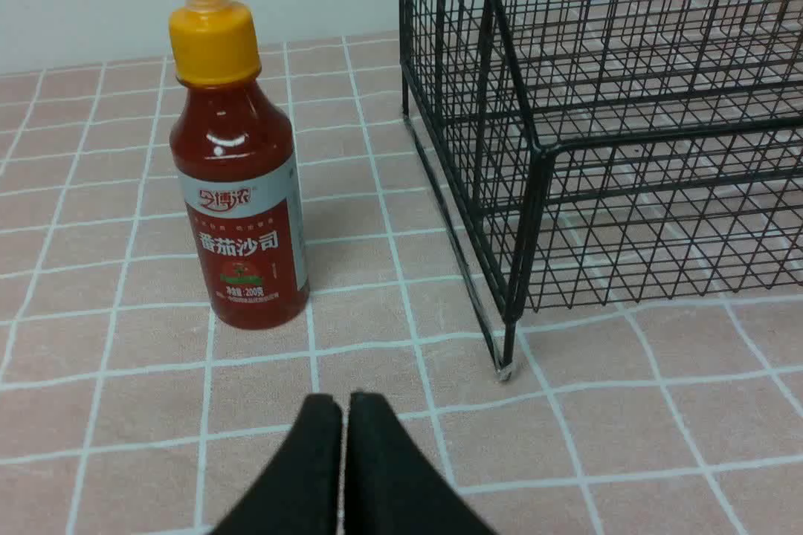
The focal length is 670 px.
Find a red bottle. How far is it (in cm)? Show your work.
Pixel: (233, 138)
Edge pixels: (179, 169), (293, 156)
Apparent span = sqrt((293 - 179)^2 + (169 - 156)^2) = 115 px
Real span: about 4.6 cm
Distance = focal length * real span / apparent span = 670 * 4.6 / 115 = 26.8 cm
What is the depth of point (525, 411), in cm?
27.7
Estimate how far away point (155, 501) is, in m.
0.25
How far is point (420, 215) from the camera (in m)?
0.38
